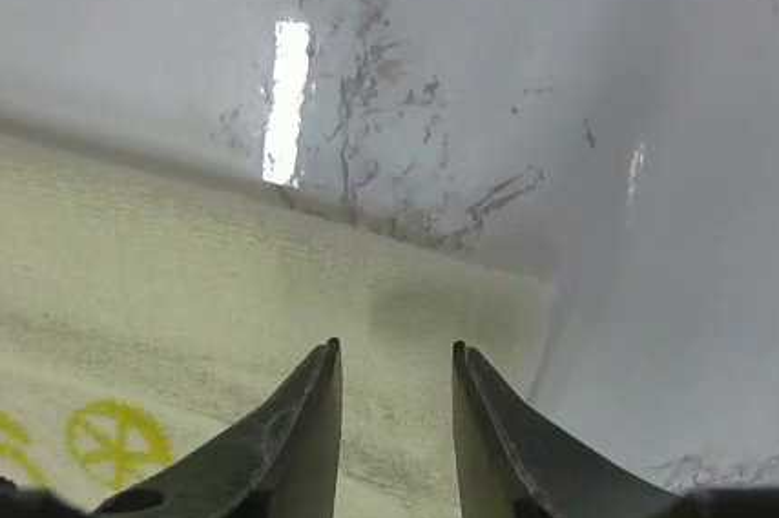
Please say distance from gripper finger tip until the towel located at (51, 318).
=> 0.107 metres
